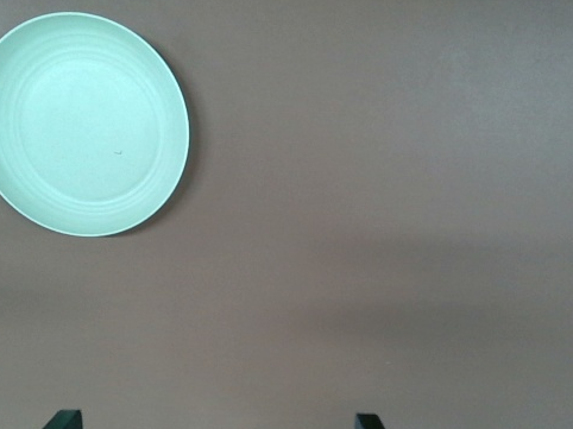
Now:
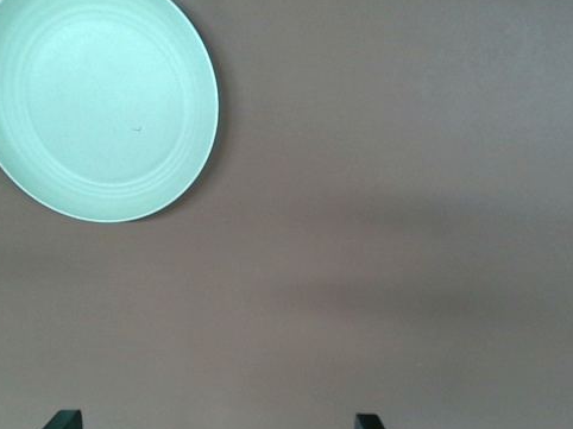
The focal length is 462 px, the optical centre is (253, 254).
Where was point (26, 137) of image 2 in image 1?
[19, 163]
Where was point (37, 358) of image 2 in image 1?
[29, 369]
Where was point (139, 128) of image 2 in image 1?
[120, 152]
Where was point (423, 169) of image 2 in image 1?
[377, 180]
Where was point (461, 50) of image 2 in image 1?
[401, 75]
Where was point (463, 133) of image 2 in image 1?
[409, 147]
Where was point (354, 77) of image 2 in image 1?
[309, 101]
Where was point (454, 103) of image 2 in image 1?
[399, 121]
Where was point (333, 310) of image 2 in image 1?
[304, 314]
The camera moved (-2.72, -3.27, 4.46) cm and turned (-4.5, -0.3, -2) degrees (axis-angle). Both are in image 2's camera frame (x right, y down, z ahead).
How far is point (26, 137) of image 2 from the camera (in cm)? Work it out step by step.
In image 1: (19, 163)
Lens distortion: small
With the camera's turn undone = (19, 163) rotated by (4.5, 0.3, 2) degrees = (22, 117)
Parallax in y = 117 - 137 = -20 px
Pixels from centre = 117 - 254 = -137 px
Depth = (focal length * move down - pixels from centre * move ahead) / parallax = (462 * (-3.27) - (-137) * 4.46) / (-20) = (-1510.74 - (-611.02)) / (-20) = -899.72 / (-20) = 45.0 cm
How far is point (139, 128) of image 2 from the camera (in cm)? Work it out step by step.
In image 1: (120, 152)
Lens distortion: small
With the camera's turn undone = (120, 152) rotated by (4.5, 0.3, 2) degrees = (124, 109)
Parallax in y = 109 - 128 = -19 px
Pixels from centre = 109 - 254 = -145 px
Depth = (focal length * move down - pixels from centre * move ahead) / parallax = (462 * (-3.27) - (-145) * 4.46) / (-19) = (-1510.74 - (-646.7)) / (-19) = -864.04 / (-19) = 45.5 cm
